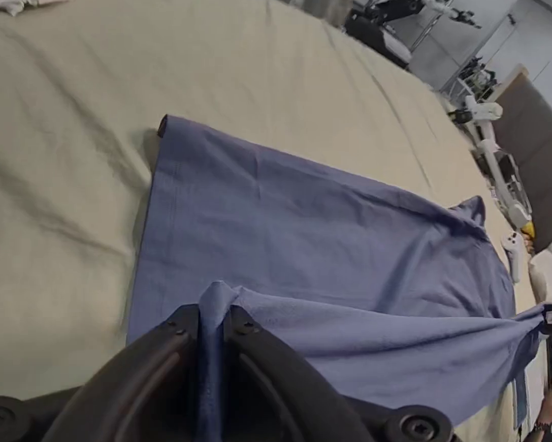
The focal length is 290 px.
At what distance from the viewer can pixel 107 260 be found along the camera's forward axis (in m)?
0.165

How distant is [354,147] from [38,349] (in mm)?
411

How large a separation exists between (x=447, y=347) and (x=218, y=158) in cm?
29.6

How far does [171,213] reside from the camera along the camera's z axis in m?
0.201

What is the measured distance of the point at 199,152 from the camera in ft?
0.754

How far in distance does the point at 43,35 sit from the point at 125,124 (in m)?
0.195

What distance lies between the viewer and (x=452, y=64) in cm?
231.7

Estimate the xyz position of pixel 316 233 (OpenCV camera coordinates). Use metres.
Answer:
(0.037, 0.012, 0.268)

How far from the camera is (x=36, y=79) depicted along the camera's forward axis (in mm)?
188

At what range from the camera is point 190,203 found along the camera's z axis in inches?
8.36

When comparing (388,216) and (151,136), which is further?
(388,216)

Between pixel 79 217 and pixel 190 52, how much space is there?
275mm

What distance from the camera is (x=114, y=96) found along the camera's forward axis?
227 millimetres

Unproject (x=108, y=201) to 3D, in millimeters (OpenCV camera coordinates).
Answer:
(-119, -12, 182)

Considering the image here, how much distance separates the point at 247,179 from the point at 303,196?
0.061 meters

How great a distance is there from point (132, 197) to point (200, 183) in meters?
0.056

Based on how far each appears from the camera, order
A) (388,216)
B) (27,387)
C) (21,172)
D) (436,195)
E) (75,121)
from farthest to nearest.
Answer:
(436,195), (388,216), (75,121), (21,172), (27,387)

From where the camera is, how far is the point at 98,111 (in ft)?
0.692

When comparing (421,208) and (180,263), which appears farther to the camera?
(421,208)

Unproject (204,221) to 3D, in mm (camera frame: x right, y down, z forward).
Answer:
(-53, 1, 213)

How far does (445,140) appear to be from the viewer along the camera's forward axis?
68.1 centimetres

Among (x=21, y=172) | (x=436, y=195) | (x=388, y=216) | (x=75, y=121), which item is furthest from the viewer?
(x=436, y=195)

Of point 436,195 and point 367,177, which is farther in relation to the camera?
point 436,195
